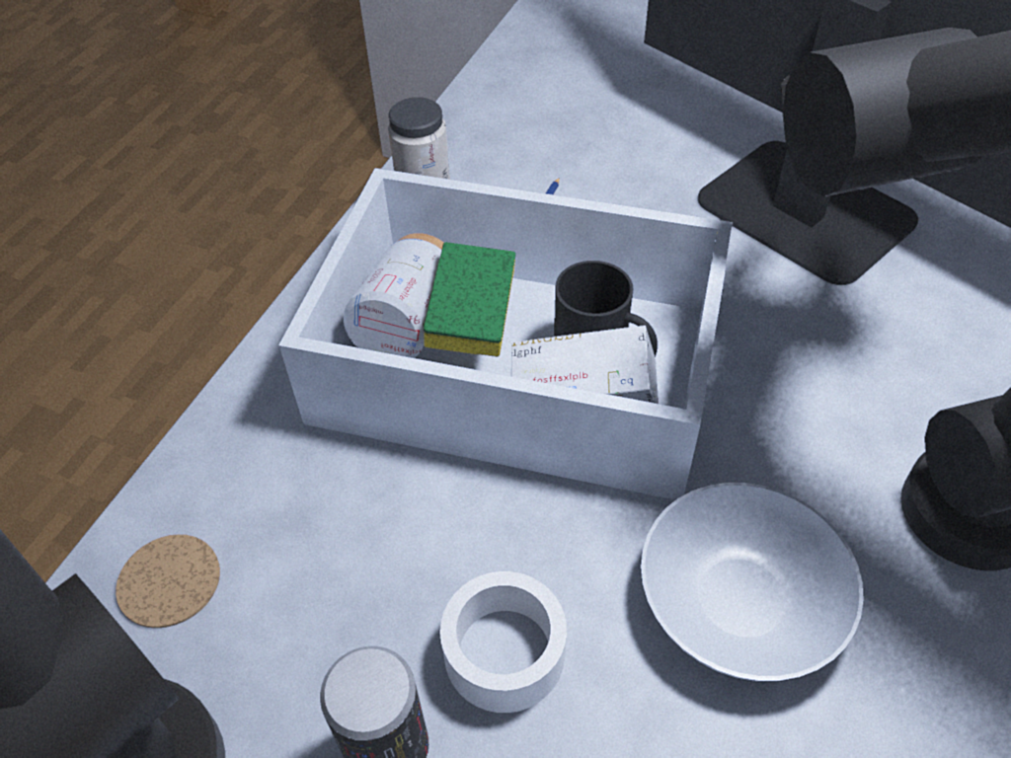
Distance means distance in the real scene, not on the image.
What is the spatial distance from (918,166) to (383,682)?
1.617 ft

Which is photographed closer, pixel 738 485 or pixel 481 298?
pixel 738 485

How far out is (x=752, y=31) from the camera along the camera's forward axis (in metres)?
1.040

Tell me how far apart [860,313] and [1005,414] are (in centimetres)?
31.0

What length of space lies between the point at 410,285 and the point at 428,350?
11.4 centimetres

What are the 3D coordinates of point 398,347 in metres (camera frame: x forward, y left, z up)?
(0.914, 0.104, 0.030)

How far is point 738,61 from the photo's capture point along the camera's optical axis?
1077 millimetres

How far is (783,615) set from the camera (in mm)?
801

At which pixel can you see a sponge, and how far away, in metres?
[470, 299], 0.895 metres

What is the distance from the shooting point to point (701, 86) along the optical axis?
130.2 centimetres

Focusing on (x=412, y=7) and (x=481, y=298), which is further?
(x=412, y=7)

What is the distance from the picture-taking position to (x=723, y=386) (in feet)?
3.167

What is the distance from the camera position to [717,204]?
1129 mm

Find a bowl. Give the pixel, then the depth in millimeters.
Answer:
(751,581), 821 millimeters

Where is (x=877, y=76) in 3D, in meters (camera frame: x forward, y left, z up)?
(0.572, -0.226, 0.184)

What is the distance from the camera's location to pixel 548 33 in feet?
4.581

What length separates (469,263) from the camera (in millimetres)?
921

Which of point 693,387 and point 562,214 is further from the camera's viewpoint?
point 562,214

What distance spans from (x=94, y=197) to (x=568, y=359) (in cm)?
199.6
